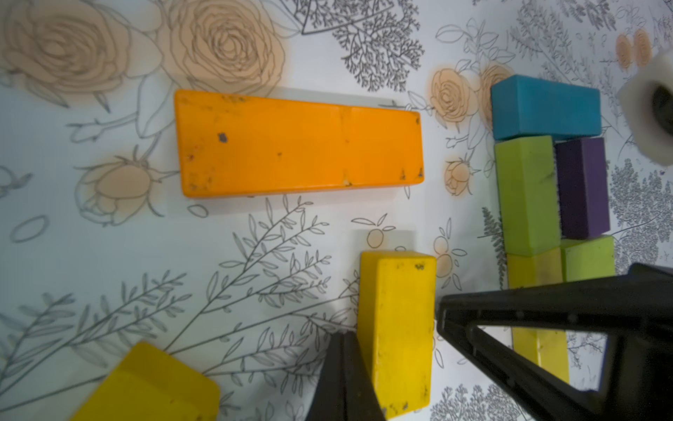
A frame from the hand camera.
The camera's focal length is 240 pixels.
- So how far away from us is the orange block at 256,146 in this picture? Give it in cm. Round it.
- 7 cm
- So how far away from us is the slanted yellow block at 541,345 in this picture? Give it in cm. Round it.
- 13 cm
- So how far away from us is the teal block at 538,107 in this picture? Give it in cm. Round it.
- 13 cm
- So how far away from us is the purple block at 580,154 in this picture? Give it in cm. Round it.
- 15 cm
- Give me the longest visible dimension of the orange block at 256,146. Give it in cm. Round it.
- 9 cm
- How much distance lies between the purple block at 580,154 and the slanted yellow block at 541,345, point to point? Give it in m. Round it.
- 0.11 m
